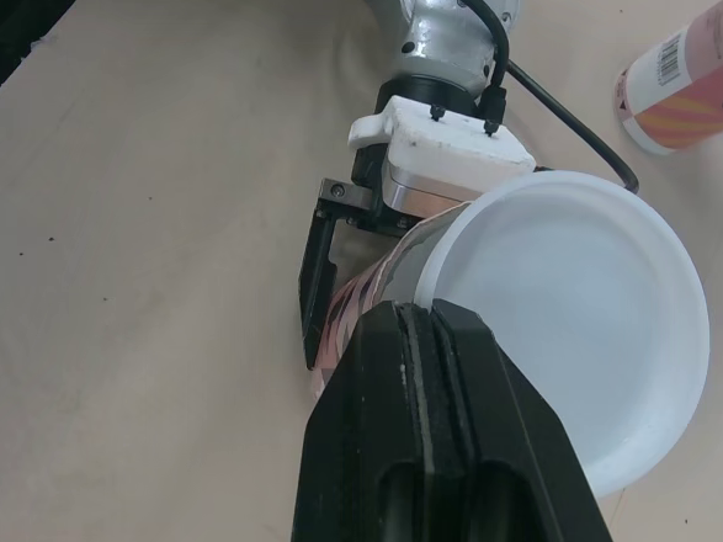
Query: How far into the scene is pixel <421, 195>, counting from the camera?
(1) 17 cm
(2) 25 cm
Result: (1) 17 cm
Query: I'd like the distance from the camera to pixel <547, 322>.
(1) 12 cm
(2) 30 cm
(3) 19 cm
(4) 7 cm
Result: (1) 12 cm
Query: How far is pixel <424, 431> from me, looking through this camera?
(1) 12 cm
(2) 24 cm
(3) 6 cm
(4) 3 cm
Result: (3) 6 cm
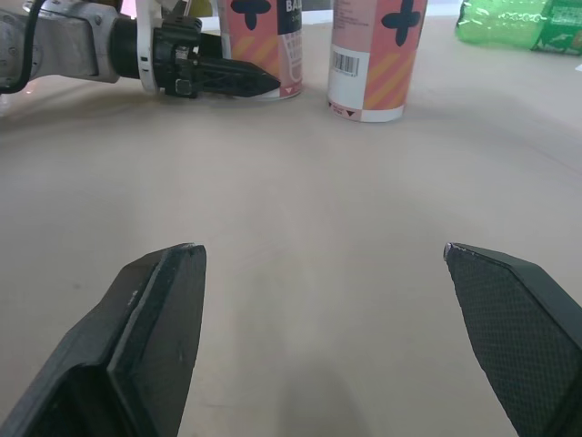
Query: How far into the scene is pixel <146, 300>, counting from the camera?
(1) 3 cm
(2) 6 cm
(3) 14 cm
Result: (2) 6 cm
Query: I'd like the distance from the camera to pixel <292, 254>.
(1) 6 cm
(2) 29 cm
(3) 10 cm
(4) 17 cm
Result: (4) 17 cm
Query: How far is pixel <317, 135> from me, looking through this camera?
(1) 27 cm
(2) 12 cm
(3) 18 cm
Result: (1) 27 cm
